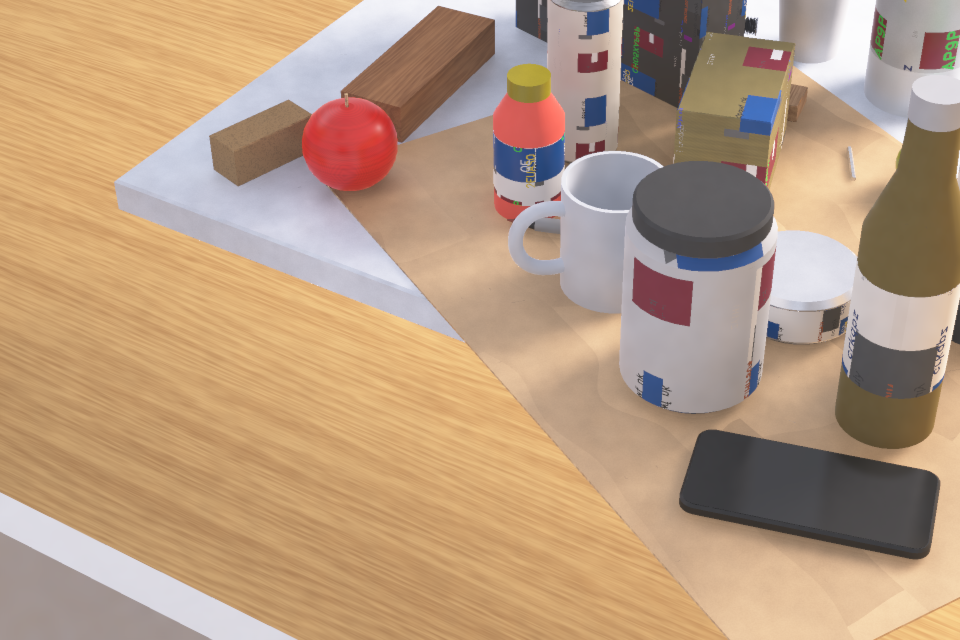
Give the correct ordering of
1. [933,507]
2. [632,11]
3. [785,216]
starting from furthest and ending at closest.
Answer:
[632,11], [785,216], [933,507]

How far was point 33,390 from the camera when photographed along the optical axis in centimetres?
202.7

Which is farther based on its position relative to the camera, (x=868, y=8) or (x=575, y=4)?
(x=868, y=8)

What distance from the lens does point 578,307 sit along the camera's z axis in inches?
45.16

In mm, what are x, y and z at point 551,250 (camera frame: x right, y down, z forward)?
(49, -48, 1197)

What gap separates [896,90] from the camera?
4.318 ft

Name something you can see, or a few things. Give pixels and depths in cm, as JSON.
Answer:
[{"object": "phone", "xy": [812, 493], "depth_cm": 99.6}, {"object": "jar", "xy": [697, 286], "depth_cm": 99.4}]

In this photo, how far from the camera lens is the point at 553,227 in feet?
3.956

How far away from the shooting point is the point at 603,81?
1233 mm

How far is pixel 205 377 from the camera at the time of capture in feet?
6.693

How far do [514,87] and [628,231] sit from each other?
0.195 meters

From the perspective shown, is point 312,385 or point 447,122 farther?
point 312,385

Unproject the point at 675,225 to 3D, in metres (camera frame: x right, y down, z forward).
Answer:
(0.112, -0.054, 0.989)

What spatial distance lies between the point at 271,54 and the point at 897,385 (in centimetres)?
177.1

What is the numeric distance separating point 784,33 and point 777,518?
0.537 metres

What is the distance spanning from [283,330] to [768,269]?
46.01 inches

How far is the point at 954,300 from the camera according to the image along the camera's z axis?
97.7 cm

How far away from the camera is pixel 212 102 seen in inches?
99.25
